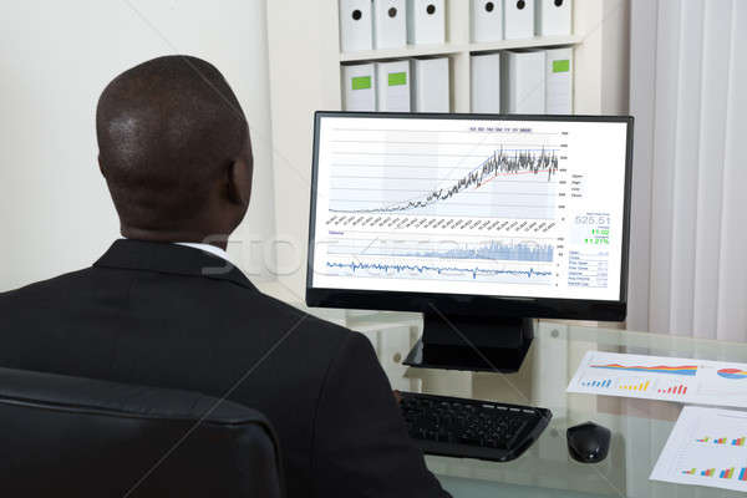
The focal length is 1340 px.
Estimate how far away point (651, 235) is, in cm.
370.1
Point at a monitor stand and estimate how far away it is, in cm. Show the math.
Pixel: (472, 344)
Edges: (410, 351), (530, 341)
Size in pixels = sqrt((530 - 410)**2 + (351 - 341)**2) = 120 px
Physical size ~ 22.6 cm
Distance from the camera = focal length * physical size / size in pixels = 1340 * 22.6 / 120 = 252.4 cm
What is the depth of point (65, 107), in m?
3.493
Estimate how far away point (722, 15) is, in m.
3.382
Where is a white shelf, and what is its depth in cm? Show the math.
Pixel: (457, 47)
Edges: (340, 57), (582, 37)
Size in pixels = sqrt((582 - 340)**2 + (57 - 37)**2) = 243 px
Physical size ~ 65.0 cm
Distance from the camera = focal length * physical size / size in pixels = 1340 * 65.0 / 243 = 358.4 cm
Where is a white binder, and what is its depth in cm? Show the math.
Pixel: (559, 81)
Edges: (558, 113), (559, 49)
Size in pixels = sqrt((559 - 558)**2 + (113 - 49)**2) = 64 px
Physical size ~ 17.4 cm
Distance from the camera = focal length * physical size / size in pixels = 1340 * 17.4 / 64 = 364.3 cm
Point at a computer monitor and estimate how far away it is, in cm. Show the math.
Pixel: (471, 224)
Edges: (311, 219), (628, 232)
Size in pixels = sqrt((628 - 311)**2 + (232 - 219)**2) = 317 px
Physical size ~ 57.5 cm
Distance from the camera = focal length * physical size / size in pixels = 1340 * 57.5 / 317 = 243.1 cm
